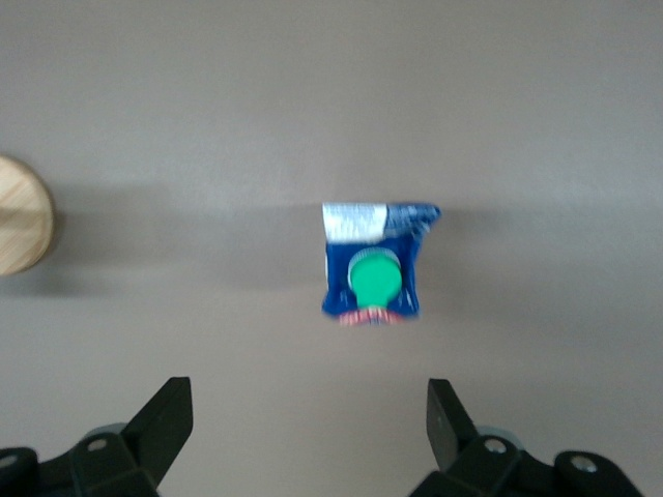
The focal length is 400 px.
Is the round wooden disc beyond where the jaws end up after a 20 cm advance along their pointing direction? (yes/no) Answer: yes
how far left or right do the fingers have to go to be in line with the round wooden disc Answer: 32.7 cm to the left
